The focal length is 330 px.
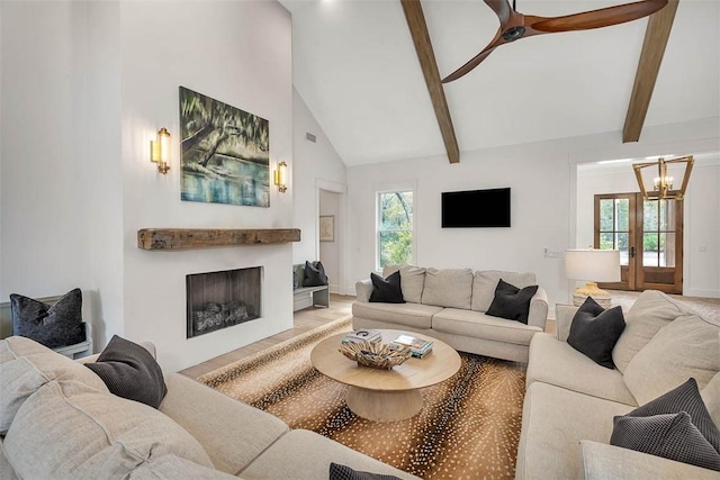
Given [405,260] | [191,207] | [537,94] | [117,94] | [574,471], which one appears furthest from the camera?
[405,260]

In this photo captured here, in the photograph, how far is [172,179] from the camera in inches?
120

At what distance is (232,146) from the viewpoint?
3.54 meters

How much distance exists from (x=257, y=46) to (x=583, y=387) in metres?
4.48

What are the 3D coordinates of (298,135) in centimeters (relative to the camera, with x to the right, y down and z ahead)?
(-107, -182, 569)

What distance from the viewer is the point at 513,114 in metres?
4.93

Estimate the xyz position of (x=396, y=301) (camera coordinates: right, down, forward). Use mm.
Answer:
(445, 752, 3971)

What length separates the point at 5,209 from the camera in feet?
8.70

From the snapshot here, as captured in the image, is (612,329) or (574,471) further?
(612,329)

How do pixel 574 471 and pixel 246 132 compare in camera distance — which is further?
pixel 246 132

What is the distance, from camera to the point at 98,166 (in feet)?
9.50

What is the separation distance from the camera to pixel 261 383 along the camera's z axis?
2789 mm

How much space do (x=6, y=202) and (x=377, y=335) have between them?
3233 mm

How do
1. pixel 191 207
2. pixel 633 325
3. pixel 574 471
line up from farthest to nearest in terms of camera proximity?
pixel 191 207 > pixel 633 325 > pixel 574 471

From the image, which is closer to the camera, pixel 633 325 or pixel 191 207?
pixel 633 325

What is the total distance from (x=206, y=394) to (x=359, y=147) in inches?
214

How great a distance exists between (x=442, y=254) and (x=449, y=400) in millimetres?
3706

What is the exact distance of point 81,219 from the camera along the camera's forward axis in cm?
303

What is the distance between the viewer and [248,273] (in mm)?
3914

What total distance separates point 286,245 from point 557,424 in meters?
3.47

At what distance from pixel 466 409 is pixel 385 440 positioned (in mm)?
711

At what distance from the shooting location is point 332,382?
2.79 metres

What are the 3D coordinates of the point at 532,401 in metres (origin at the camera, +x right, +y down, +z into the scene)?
(0.90, 0.85, 1.71)
